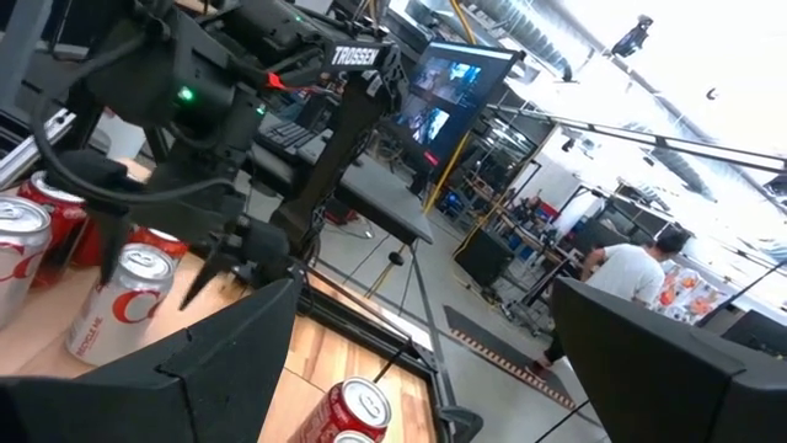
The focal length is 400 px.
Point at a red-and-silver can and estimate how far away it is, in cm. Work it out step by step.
Location: (121, 305)
Endpoints: (90, 363), (155, 249)
Size in pixels = sqrt((155 - 90)^2 + (363 - 249)^2) = 131 px
True size ≈ 13.2 cm
Depth = focal length * true size / size in pixels = 400 * 13.2 / 131 = 40.3 cm
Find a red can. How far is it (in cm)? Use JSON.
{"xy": [64, 204], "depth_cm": 40.1}
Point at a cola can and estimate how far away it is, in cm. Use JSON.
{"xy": [26, 234], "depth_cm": 34.4}
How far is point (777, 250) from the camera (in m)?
4.341
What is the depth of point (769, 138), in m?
3.543
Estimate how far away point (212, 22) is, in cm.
31.1
